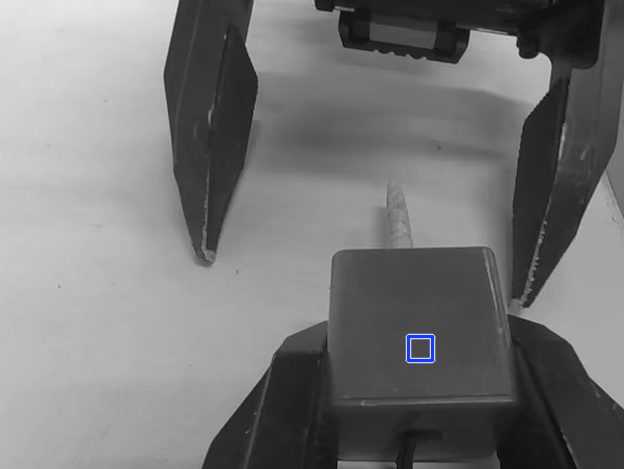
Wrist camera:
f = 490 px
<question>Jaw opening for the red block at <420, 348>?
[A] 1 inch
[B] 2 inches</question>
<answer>[A] 1 inch</answer>
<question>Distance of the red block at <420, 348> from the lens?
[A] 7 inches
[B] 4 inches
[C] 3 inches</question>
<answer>[C] 3 inches</answer>
